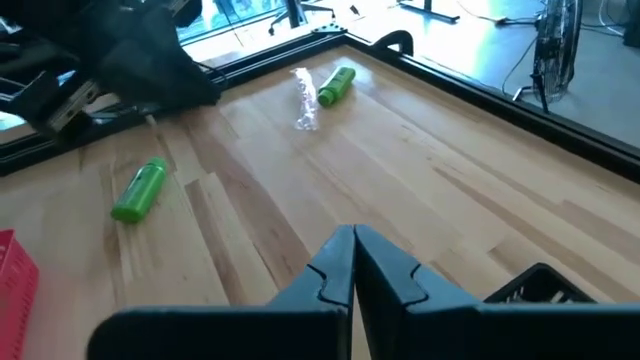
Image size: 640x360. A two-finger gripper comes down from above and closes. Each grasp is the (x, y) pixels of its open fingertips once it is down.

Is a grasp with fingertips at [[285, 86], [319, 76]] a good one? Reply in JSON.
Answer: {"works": true}

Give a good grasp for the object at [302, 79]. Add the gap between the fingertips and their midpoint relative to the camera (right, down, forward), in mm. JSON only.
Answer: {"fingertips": [[292, 88], [317, 81]], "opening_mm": 46, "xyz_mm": [-38, -168, 575]}

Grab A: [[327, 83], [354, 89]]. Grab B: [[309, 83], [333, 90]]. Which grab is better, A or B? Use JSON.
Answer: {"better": "A", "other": "finger_hits_object"}

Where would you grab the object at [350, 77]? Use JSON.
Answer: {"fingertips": [[315, 93], [358, 89]]}

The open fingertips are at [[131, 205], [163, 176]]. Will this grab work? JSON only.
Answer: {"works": false, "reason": "too_narrow"}

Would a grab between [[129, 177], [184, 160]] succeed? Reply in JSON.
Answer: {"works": false, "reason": "off_balance"}

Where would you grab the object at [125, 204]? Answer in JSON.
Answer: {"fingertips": [[99, 225], [165, 209]]}

